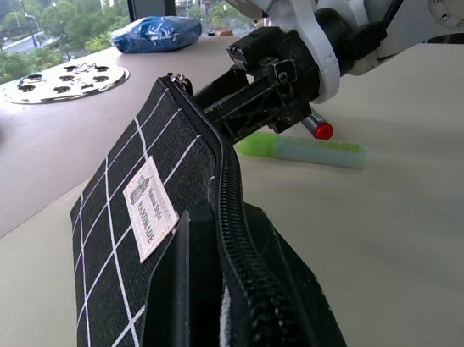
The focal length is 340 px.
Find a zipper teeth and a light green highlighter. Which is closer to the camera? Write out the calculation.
Zipper teeth: at (282, 328), depth: about 6.0 cm
Light green highlighter: at (261, 144), depth: about 30.8 cm
Compare the depths: 6.0 < 30.8
Answer: zipper teeth
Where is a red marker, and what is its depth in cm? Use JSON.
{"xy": [320, 128], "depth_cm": 32.6}
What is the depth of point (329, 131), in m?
0.328
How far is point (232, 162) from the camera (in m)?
0.114
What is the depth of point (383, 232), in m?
0.219
